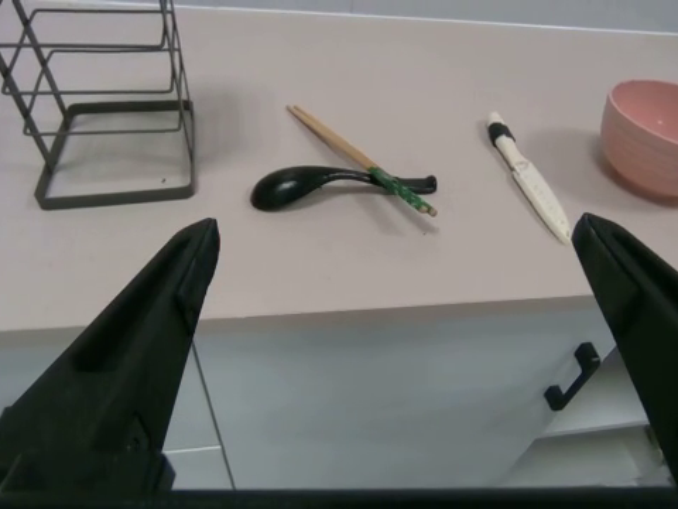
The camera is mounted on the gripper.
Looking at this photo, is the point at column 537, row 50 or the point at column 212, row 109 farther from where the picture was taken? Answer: The point at column 537, row 50, I'd say.
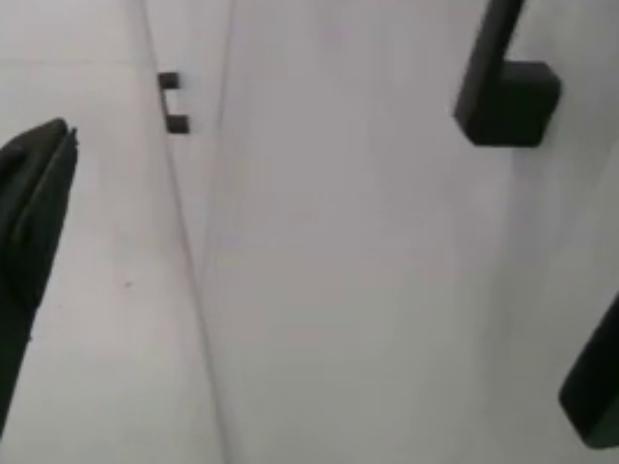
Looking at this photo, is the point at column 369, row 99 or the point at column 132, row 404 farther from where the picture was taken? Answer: The point at column 132, row 404, I'd say.
